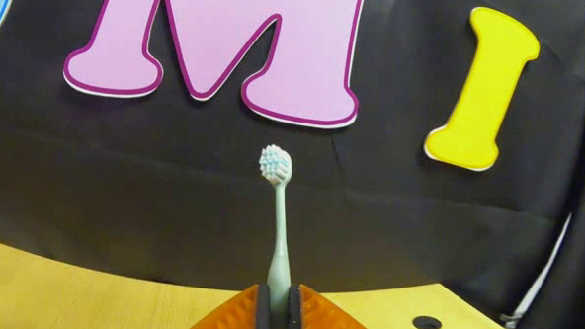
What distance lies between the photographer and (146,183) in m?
0.38

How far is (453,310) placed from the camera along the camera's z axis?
0.46 m

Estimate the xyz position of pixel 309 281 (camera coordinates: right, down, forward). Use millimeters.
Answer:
(30, 218, 490)

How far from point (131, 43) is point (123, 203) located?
232 millimetres

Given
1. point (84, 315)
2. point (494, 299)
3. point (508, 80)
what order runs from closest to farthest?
point (84, 315) → point (508, 80) → point (494, 299)

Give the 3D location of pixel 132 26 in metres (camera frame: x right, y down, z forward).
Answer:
(-0.183, -0.179, 0.298)

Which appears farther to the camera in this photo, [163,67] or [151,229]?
[151,229]

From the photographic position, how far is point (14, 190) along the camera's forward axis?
32.2cm

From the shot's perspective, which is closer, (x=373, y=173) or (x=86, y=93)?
(x=86, y=93)

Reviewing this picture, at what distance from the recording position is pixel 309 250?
0.47 metres

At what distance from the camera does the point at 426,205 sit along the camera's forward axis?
48.2cm

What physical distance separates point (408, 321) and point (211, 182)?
38.9cm

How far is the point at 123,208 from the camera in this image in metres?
0.38

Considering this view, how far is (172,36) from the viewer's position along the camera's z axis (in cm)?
31.8

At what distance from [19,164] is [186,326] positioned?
34.0 centimetres

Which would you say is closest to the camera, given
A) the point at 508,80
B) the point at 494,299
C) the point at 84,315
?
the point at 84,315

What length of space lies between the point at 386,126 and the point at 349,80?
9.4cm

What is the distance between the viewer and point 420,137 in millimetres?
445

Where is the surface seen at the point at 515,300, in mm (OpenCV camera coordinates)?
(584, 411, 603)

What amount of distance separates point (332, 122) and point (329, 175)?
8.4 centimetres

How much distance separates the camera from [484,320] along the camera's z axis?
1.345ft

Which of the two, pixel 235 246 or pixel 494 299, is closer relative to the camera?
pixel 235 246

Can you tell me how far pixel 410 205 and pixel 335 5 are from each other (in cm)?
35.2
